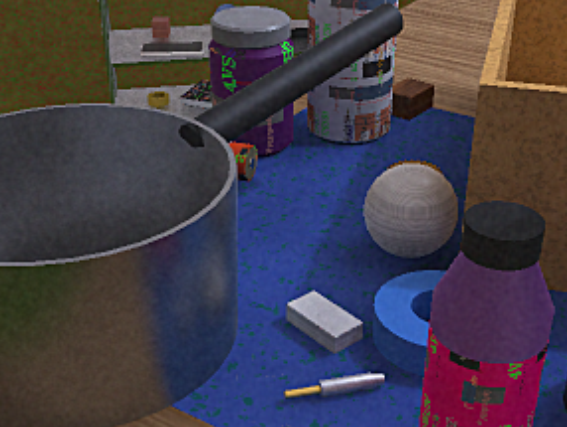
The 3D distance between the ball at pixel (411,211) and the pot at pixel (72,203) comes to 0.202 meters.
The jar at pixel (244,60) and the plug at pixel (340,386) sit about 0.275 meters from each other.
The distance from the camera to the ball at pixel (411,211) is 0.495 meters.
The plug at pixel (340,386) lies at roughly 0.416 meters from the camera.
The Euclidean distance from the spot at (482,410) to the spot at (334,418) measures 0.089 meters.
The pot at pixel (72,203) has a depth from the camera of 0.522 meters.
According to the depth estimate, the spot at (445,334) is 0.335 meters from the camera.
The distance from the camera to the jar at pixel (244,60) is 0.608 meters.
